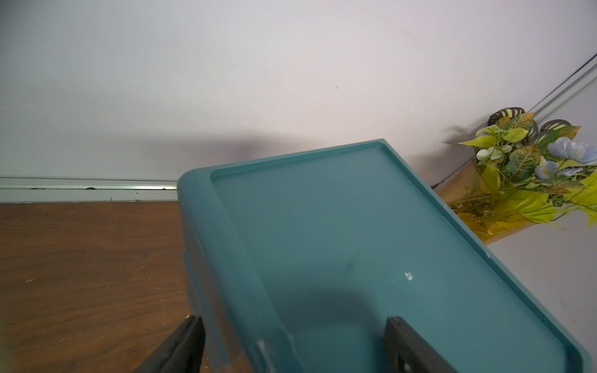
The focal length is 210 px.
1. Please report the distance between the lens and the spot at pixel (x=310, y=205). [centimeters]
Its depth is about 13.4 centimeters.
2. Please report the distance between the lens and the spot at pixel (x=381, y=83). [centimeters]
Its depth is about 32.3 centimeters.
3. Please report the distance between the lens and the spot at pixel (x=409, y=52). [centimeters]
Its depth is about 29.7 centimeters.
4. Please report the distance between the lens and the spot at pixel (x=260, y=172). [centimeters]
Its depth is about 13.6 centimeters.
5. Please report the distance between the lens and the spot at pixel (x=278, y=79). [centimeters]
Its depth is about 27.4 centimeters.
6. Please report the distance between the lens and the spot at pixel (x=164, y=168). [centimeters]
Its depth is about 33.1 centimeters.
